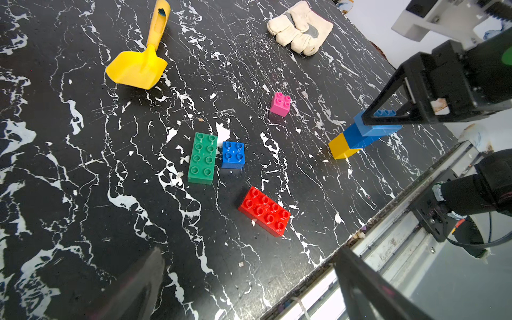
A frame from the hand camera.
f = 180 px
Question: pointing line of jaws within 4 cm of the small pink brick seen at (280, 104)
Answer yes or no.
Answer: No.

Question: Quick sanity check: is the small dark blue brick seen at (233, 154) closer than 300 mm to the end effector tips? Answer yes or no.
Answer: Yes.

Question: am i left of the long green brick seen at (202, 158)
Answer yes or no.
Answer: No.

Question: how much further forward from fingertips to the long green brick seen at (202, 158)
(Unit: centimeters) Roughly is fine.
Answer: 15 cm.

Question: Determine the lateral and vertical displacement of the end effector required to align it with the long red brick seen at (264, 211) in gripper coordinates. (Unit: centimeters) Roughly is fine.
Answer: The in-plane displacement from the gripper axis to the long red brick seen at (264, 211) amounts to 2 cm to the right and 8 cm down.

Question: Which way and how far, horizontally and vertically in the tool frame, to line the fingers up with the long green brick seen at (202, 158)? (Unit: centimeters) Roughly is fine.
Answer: Shift 6 cm to the left and 2 cm down.

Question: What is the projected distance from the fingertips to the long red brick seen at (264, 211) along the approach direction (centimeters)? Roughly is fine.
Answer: Approximately 11 cm.

